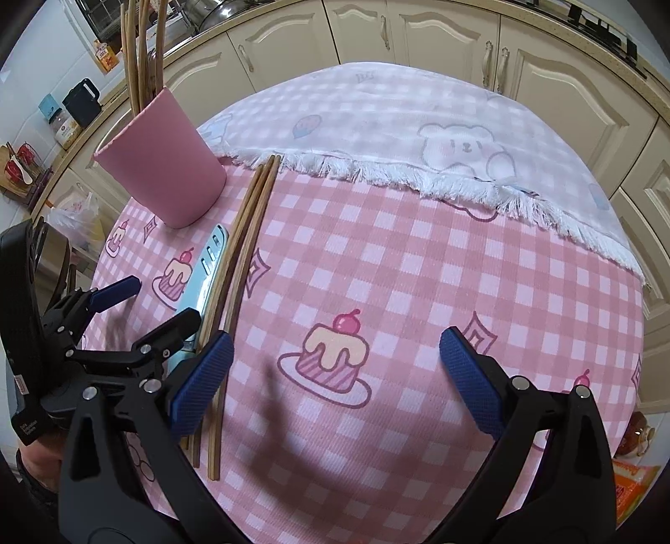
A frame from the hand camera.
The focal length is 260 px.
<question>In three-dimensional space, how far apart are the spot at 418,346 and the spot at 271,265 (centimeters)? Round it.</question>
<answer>10 cm</answer>
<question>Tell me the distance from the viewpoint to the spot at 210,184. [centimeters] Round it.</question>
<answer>20 cm</answer>
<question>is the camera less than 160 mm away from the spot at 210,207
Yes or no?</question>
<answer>no</answer>
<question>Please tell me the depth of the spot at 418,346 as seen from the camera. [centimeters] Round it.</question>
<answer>13 cm</answer>
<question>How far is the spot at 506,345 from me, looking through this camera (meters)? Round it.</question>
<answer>0.11 m</answer>
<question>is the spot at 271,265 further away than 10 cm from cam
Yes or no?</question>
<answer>yes</answer>
